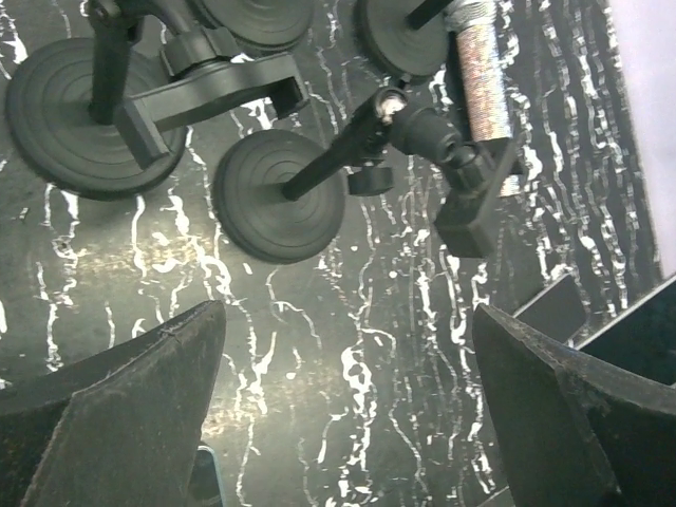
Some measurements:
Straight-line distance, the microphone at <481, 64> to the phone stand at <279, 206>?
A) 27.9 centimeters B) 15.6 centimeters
A
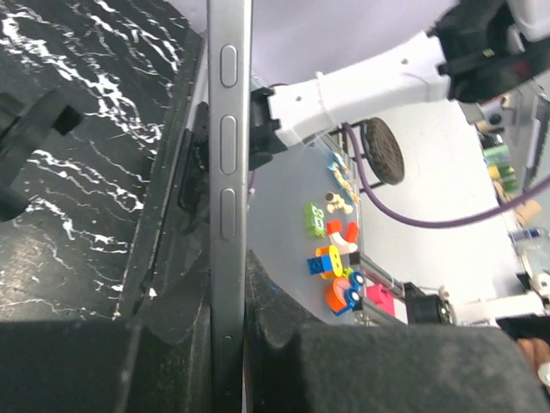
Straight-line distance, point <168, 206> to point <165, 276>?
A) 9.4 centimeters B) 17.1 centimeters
A
